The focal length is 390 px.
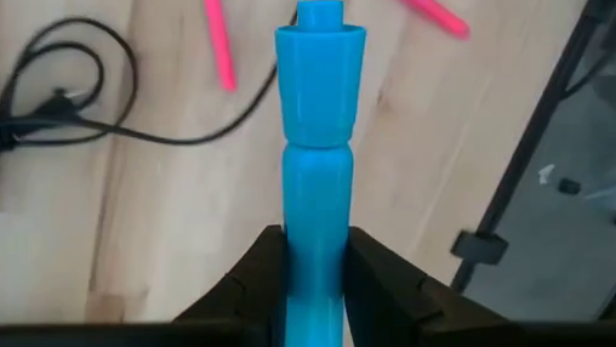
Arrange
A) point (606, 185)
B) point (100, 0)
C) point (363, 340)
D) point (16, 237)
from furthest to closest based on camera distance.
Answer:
point (606, 185)
point (16, 237)
point (100, 0)
point (363, 340)

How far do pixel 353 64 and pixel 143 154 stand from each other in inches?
9.28

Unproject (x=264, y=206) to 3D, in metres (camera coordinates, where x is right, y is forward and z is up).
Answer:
(-0.036, 0.319, -0.027)

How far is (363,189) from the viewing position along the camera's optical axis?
33.9cm

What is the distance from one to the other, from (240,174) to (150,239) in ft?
0.29

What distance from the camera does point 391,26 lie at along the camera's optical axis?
0.29m

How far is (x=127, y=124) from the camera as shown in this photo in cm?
26.5

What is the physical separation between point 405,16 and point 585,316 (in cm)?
242.2

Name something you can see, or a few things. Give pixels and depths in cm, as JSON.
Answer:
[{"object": "blue marker", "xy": [315, 188], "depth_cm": 8.5}]

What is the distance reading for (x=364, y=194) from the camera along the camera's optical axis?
34.1 centimetres

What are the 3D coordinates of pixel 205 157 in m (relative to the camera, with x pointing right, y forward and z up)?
(-0.077, 0.290, 0.012)

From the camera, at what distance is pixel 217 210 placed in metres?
0.31

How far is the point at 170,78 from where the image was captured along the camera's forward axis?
0.26 m

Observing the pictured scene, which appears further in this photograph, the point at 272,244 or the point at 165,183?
the point at 165,183

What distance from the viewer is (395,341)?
6.6 centimetres

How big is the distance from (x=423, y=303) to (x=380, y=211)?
11.47 inches

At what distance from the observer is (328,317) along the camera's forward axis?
9.6cm

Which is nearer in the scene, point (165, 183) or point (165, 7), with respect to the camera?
point (165, 7)
